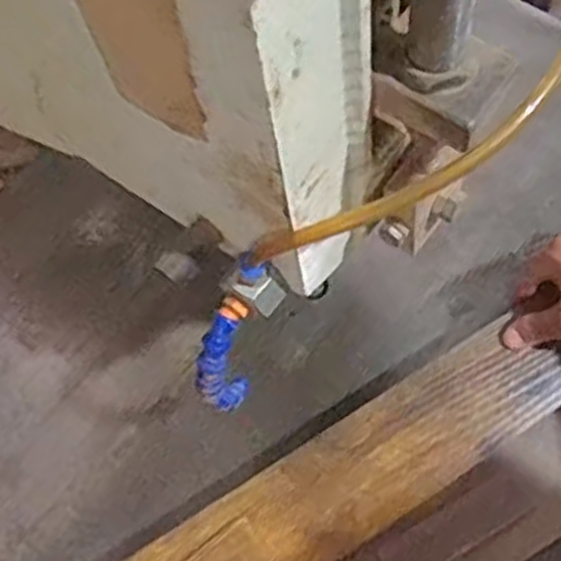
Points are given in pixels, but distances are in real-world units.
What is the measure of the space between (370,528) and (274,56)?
0.370 m

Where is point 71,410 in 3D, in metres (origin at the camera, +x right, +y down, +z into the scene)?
(-0.166, 0.104, 0.635)

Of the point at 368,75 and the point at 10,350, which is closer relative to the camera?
the point at 368,75

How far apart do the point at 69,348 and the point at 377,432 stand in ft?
0.889

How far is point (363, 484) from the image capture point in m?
0.540

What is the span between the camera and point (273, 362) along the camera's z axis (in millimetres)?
629

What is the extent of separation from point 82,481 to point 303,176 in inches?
14.56

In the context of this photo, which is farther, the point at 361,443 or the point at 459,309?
the point at 459,309

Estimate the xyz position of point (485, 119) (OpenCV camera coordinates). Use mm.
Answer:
(88, -69, 326)

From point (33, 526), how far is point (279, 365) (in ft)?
0.724

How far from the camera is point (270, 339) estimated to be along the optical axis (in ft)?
2.080

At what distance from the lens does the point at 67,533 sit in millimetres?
595

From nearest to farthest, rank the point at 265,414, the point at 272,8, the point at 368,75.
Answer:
the point at 272,8 → the point at 368,75 → the point at 265,414

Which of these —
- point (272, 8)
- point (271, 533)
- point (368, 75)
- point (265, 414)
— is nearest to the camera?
point (272, 8)

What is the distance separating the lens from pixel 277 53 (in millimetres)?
275

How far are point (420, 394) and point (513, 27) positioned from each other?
1.377 ft

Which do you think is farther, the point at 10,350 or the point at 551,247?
the point at 10,350

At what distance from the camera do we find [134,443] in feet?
2.035

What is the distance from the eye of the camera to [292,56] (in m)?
0.283

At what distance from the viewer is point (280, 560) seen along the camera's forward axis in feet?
1.740

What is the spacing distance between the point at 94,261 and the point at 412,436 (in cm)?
31.3

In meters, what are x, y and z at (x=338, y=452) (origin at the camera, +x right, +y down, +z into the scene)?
(0.042, 0.123, 0.547)

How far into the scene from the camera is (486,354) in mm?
569
